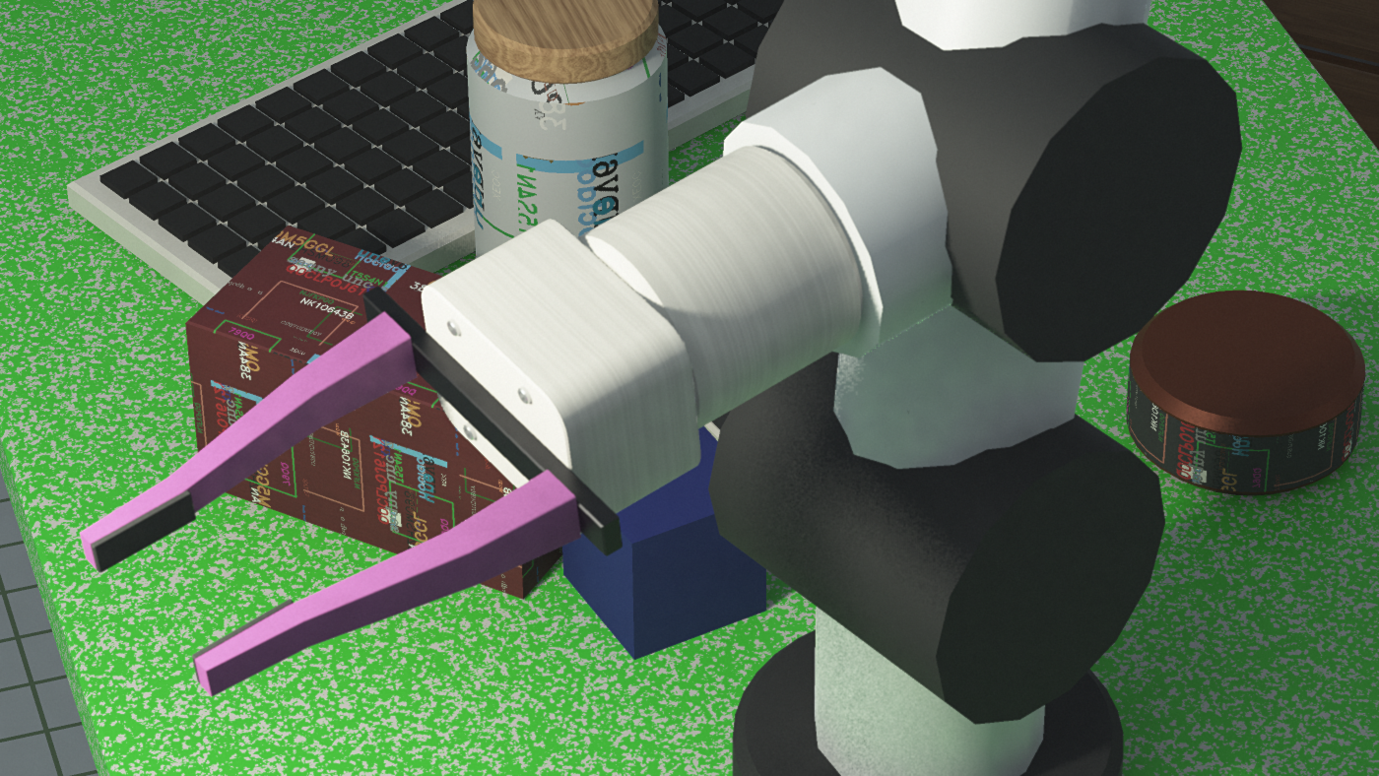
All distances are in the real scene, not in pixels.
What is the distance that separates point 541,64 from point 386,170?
15.6cm

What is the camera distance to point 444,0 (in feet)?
6.180

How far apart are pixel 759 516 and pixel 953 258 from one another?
0.174m

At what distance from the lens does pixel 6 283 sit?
1730mm

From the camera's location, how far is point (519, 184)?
1652 mm

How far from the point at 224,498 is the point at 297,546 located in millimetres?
39

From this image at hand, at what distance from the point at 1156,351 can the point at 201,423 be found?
34.5cm

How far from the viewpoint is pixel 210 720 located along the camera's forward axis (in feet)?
5.029

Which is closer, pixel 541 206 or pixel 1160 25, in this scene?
pixel 541 206

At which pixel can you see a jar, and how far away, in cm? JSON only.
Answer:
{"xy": [564, 113], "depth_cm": 162.7}

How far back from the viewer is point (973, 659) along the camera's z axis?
1.376m

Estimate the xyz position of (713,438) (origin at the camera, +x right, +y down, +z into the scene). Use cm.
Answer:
(0.8, 1.8, 156.7)

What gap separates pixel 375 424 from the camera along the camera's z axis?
5.141ft

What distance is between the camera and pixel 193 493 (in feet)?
4.017

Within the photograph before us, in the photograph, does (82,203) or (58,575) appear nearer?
(58,575)

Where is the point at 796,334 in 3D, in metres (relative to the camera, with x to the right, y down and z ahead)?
(0.030, -0.015, 1.250)

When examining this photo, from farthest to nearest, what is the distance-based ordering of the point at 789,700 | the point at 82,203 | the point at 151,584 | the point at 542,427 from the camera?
the point at 82,203 → the point at 151,584 → the point at 789,700 → the point at 542,427

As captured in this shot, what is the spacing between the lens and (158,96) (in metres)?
1.829
